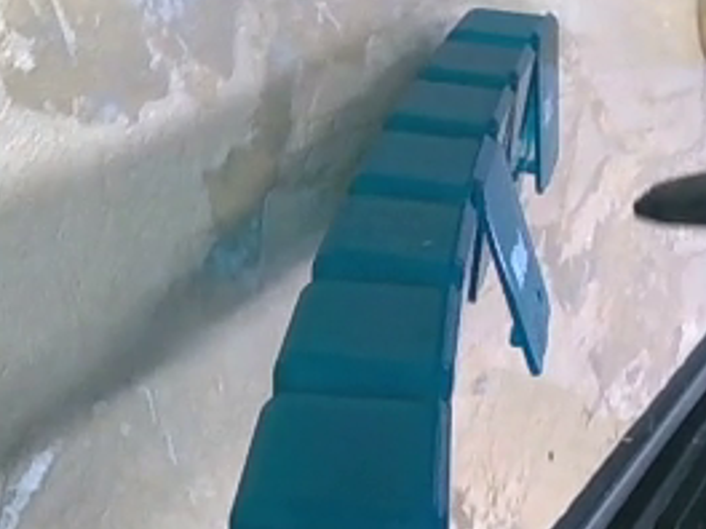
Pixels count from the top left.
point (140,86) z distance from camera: 7.6 in
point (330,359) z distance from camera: 5.2 in
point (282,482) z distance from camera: 4.5 in
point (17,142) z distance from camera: 6.7 in
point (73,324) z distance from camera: 7.1 in
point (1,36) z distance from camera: 6.6 in
